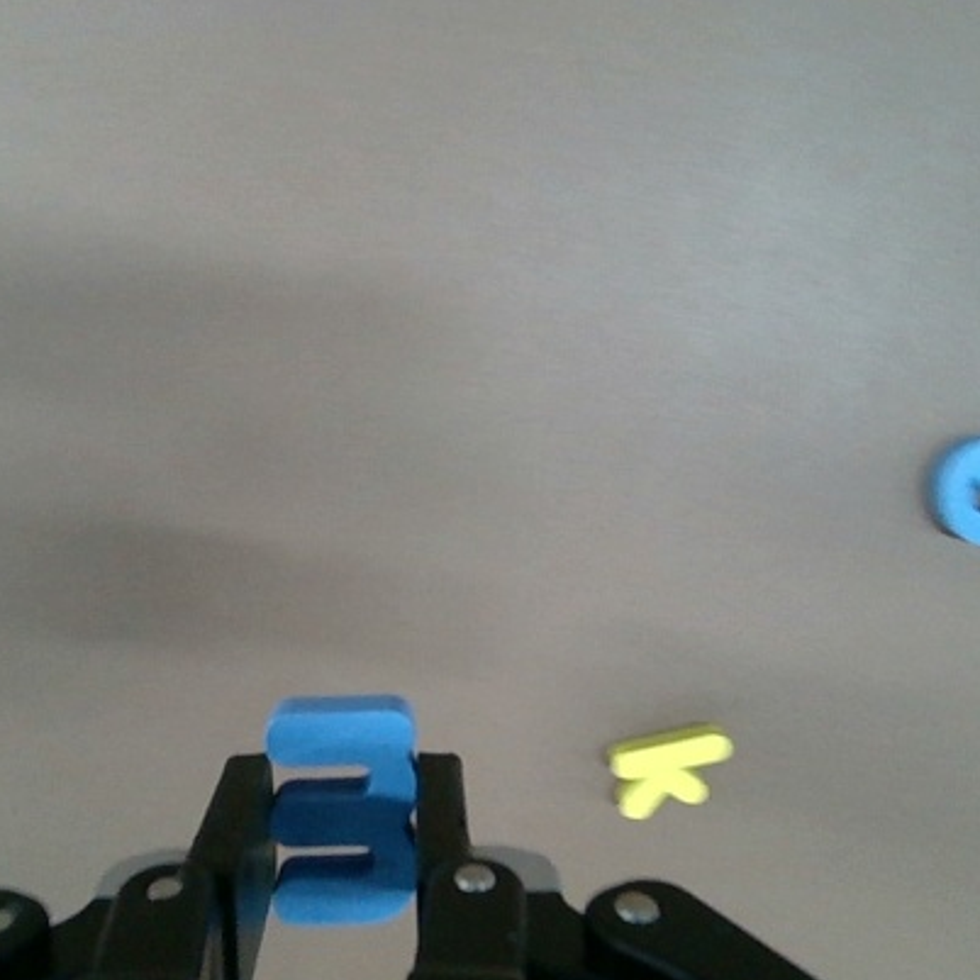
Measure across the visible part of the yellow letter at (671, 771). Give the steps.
True size ≈ 3.6 cm
Edges: (614, 785), (728, 759)
Size in the image = sqrt((728 - 614)^2 + (785 - 759)^2) = 117 px
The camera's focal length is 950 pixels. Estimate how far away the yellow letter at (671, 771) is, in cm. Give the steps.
Depth = focal length * true size / size in the image = 950 * 3.6 / 117 = 29.2 cm
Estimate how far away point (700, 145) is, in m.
0.253
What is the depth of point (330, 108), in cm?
25.2
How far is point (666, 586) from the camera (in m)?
0.276
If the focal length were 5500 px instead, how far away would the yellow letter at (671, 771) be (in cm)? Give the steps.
Depth = focal length * true size / size in the image = 5500 * 3.6 / 117 = 169.2 cm
